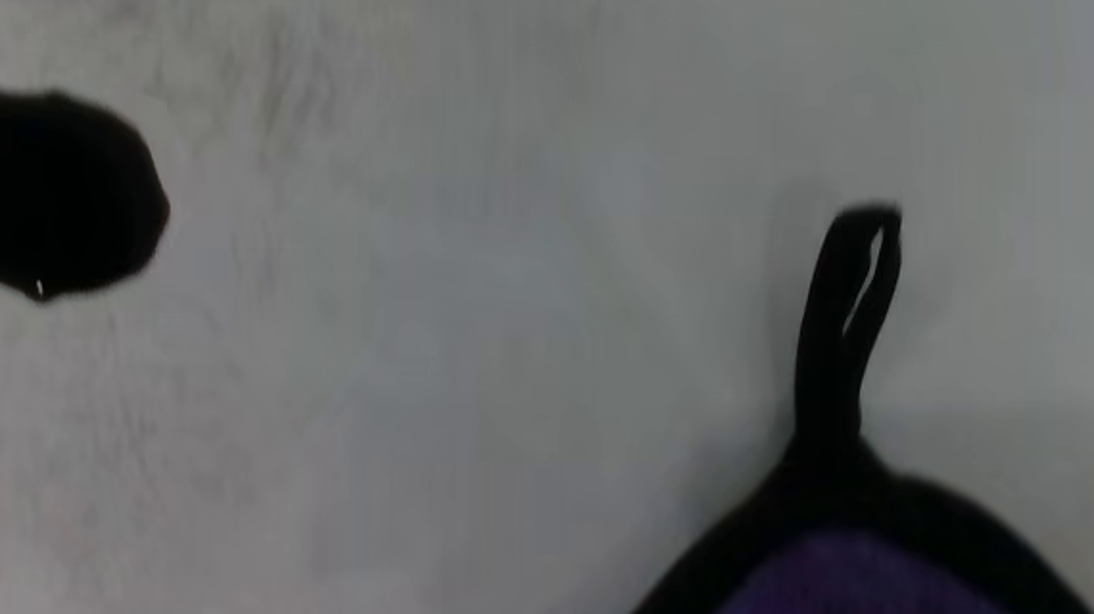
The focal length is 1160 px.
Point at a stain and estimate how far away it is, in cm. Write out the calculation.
Location: (45, 217)
Edge pixels: (4, 285), (82, 100)
Size in the image = sqrt((82 - 4)**2 + (285 - 100)**2) = 201 px
Real size ~ 3.7 cm
Distance from the camera = focal length * real size / size in the image = 1160 * 3.7 / 201 = 21.4 cm
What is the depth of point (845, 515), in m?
0.214
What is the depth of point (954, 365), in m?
0.231
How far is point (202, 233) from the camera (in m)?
0.213
